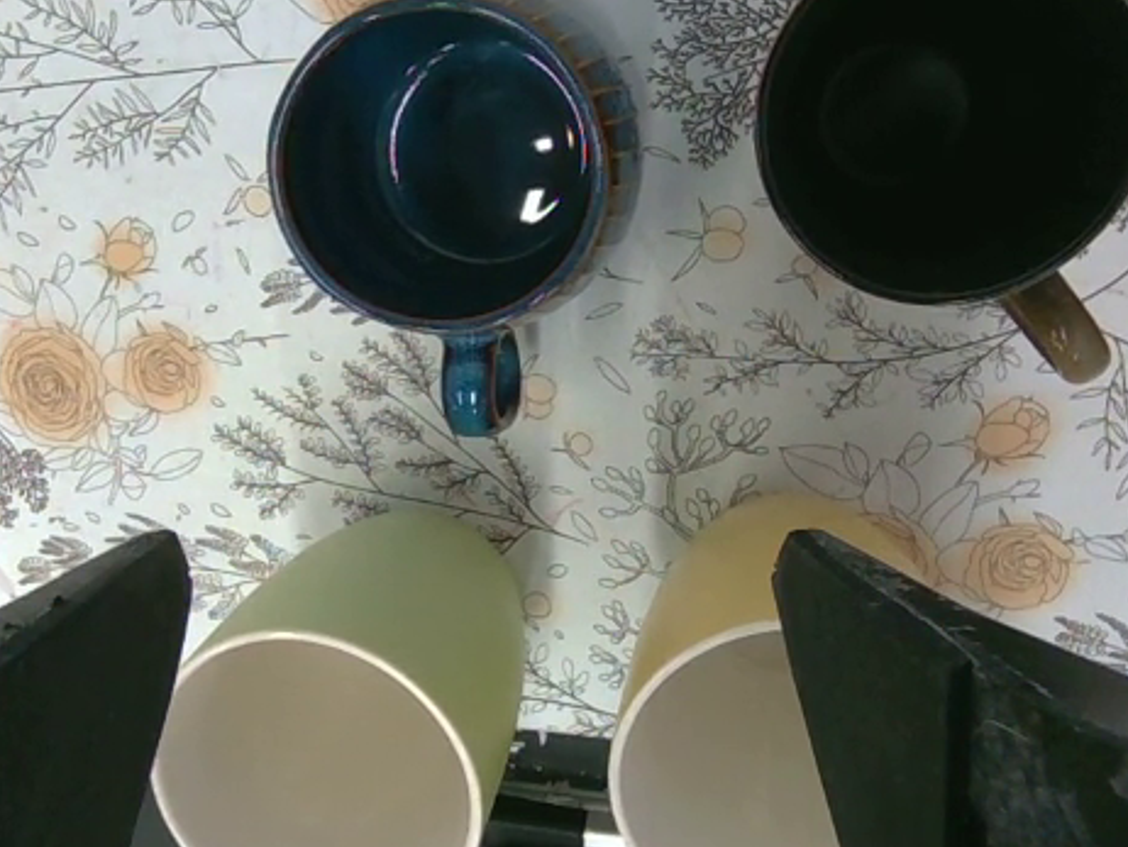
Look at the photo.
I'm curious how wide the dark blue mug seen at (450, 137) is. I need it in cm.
roughly 8.0 centimeters
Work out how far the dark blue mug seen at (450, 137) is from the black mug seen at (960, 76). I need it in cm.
roughly 13.0 centimeters
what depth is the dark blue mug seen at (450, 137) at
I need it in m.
roughly 0.289 meters
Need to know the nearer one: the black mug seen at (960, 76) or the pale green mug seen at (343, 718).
the black mug
